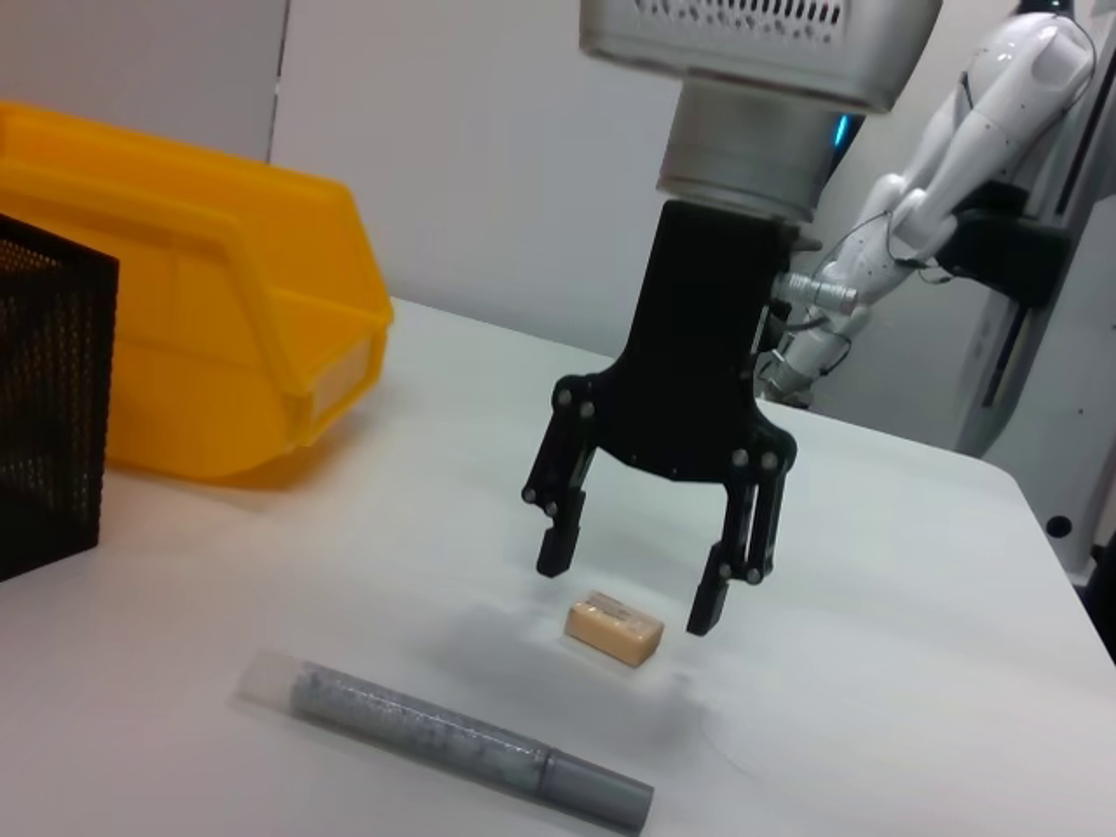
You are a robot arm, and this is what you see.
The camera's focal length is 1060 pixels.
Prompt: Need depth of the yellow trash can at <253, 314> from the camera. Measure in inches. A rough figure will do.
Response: 17 in.

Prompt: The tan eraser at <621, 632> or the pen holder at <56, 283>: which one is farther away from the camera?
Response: The tan eraser.

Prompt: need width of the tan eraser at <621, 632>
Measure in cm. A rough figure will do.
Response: 2 cm.

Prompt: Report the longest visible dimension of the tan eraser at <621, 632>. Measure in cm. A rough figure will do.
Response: 4 cm.

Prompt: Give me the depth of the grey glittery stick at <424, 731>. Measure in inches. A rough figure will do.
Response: 13 in.

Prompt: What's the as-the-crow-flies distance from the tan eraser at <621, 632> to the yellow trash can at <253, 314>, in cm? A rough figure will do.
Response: 19 cm.

